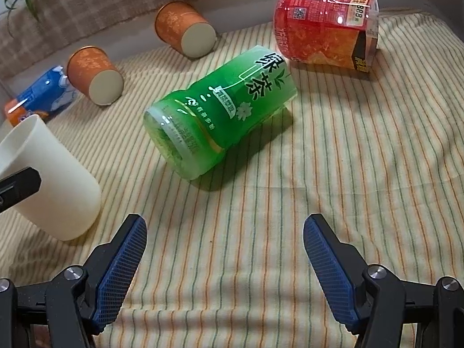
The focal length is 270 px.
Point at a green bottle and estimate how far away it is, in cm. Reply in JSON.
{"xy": [194, 122], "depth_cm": 18.1}
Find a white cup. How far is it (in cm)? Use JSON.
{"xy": [64, 206], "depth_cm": 18.4}
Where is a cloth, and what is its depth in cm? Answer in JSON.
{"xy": [423, 168], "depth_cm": 16.1}
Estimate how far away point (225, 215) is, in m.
0.193
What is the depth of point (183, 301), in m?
0.156
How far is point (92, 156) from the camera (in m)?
0.282
